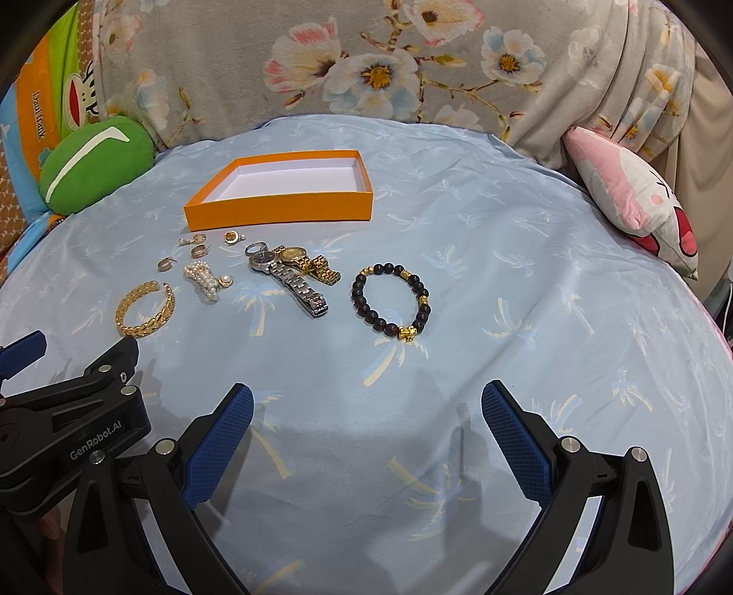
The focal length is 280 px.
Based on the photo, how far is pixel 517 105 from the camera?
0.487 metres

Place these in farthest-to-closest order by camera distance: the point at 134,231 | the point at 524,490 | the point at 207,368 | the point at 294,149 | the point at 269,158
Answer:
the point at 294,149 → the point at 269,158 → the point at 134,231 → the point at 207,368 → the point at 524,490

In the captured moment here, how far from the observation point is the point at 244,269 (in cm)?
22.0

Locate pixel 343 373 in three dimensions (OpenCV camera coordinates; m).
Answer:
(-0.014, 0.036, 0.155)

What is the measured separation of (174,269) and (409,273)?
0.211m

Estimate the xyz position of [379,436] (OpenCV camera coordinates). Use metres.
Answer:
(0.005, 0.063, 0.129)

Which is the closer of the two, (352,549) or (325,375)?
(352,549)

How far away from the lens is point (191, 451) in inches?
2.50

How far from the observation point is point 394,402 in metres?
0.143

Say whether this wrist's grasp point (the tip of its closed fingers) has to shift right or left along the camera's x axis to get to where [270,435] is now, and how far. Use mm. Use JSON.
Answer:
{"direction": "left", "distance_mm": 49}

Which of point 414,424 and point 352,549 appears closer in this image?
point 352,549

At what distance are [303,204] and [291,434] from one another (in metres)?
0.220

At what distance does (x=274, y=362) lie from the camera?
157 mm

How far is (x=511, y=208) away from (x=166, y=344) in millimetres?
440

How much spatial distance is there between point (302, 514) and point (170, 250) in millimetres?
275

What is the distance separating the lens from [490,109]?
0.514 meters

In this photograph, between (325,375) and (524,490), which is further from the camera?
(325,375)

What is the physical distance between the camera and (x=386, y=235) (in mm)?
268

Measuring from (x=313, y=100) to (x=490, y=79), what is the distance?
0.422 metres

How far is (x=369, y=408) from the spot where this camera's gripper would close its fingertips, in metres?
0.018

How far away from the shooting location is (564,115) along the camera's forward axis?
0.448 m

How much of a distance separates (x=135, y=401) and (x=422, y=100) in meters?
0.725

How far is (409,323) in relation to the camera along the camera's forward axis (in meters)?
0.186

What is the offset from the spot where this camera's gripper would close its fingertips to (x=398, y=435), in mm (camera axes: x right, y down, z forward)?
(14, 26, 0)

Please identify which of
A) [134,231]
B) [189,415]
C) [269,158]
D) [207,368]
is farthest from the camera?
[269,158]

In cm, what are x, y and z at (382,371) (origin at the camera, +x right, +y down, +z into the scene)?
(0.8, 3.6, 15.7)

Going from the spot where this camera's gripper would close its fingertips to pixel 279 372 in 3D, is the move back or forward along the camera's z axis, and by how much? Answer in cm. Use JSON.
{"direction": "forward", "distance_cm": 2.3}
